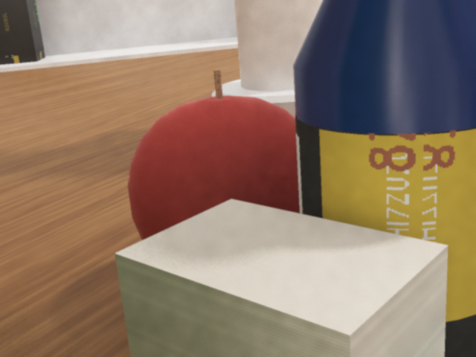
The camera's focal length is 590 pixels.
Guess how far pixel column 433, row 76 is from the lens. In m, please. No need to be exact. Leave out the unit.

0.12

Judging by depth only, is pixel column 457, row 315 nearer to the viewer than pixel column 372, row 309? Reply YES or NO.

NO

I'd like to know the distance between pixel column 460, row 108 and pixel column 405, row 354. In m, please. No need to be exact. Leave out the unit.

0.05

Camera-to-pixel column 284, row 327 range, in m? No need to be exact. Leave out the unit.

0.10

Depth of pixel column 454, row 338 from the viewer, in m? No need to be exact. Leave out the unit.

0.14

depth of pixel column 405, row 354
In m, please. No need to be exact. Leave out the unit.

0.11

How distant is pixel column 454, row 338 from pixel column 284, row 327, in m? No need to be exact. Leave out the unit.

0.06

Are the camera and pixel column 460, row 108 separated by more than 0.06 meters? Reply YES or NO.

YES

